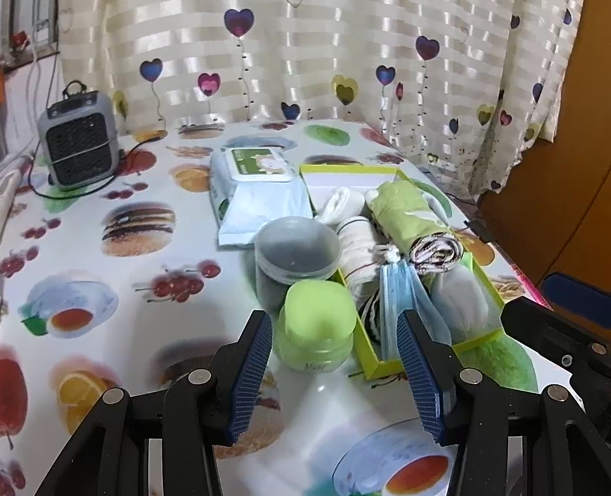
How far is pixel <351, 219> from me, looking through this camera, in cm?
Approximately 29.0 cm.
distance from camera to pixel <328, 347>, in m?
Approximately 0.191 m.
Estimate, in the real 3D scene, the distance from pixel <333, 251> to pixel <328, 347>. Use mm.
Approximately 81 mm.
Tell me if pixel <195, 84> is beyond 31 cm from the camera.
Yes.
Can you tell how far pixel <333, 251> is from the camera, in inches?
Approximately 9.5 in.
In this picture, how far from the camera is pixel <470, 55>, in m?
Approximately 0.610 m.
